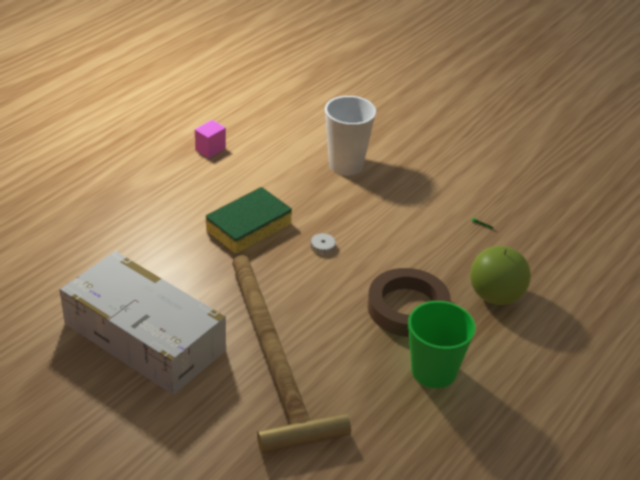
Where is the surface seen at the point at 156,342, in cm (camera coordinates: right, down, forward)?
(-20.1, 12.6, 132.9)

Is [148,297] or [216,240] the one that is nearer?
[148,297]

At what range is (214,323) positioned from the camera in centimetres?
135.8

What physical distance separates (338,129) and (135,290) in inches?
17.08

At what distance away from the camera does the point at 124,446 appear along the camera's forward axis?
128.4 cm

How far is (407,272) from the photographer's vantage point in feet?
4.946

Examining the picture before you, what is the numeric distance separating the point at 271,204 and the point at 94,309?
0.346 metres

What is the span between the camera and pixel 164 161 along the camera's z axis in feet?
5.634

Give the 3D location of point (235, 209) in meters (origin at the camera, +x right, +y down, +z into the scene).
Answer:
(-0.124, -0.045, 1.587)

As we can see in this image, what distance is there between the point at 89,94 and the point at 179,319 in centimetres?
64.2

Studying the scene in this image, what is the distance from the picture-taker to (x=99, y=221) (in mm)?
1597

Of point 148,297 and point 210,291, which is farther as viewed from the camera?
point 210,291

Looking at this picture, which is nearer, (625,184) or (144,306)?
(144,306)

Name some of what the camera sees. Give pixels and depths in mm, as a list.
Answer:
- hammer (283, 377): 1346 mm

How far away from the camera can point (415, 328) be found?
4.513ft

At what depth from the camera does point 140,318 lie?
1.359m

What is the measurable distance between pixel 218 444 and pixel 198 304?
0.619ft

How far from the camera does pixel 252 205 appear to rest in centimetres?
159.6
